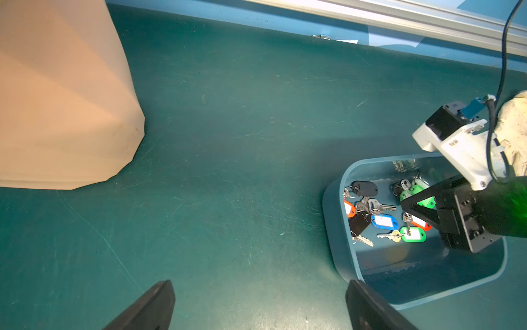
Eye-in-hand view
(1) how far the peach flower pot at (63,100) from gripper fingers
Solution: 15.3cm.
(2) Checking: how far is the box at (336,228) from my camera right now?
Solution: 23.5cm.
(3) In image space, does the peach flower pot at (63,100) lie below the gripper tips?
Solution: No.
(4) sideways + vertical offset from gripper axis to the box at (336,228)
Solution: 9.6cm right and 7.7cm down.
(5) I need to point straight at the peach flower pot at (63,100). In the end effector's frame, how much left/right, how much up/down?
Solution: 12.0cm left and 7.5cm up.
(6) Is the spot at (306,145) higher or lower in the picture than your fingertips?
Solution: Higher.
